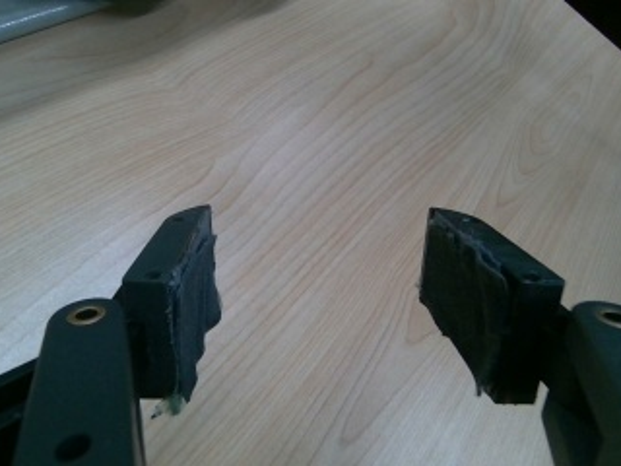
Check whether the distance from the camera to the spot at pixel <375, 181> is below 20 cm. no
Can you tell how far the spot at pixel <278, 152> is from the camera? The spot at pixel <278, 152> sits about 22.8 cm away.
distance camera the spot at pixel <358, 422> Roughly 17.9 cm from the viewpoint.
Given the spot at pixel <443, 280> and the spot at pixel <425, 45>, return the one closer to the camera. The closer one is the spot at pixel <443, 280>.
Tell me the distance from the camera to the spot at pixel <30, 439>. Around 4.4 cm.
Quick one: depth of the spot at pixel <41, 243>? Roughly 15.7 cm from the viewpoint.
What's the distance between the spot at pixel <358, 422> and the spot at pixel <278, 152>? Straight line: 13.8 cm.
how far is it the spot at pixel <41, 243> to the spot at pixel <425, 45> 30.7 cm
